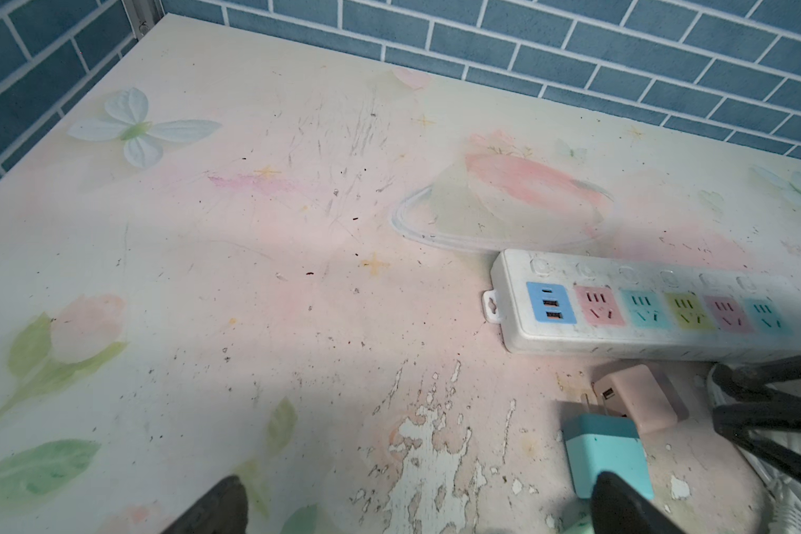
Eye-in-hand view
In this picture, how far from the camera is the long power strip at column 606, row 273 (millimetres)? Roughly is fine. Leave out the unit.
305
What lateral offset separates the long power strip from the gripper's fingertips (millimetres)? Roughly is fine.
right 163
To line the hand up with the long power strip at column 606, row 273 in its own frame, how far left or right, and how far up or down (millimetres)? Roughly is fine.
right 163, then down 46
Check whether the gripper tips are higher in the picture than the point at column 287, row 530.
yes
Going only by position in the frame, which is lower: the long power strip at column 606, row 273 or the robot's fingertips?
the robot's fingertips
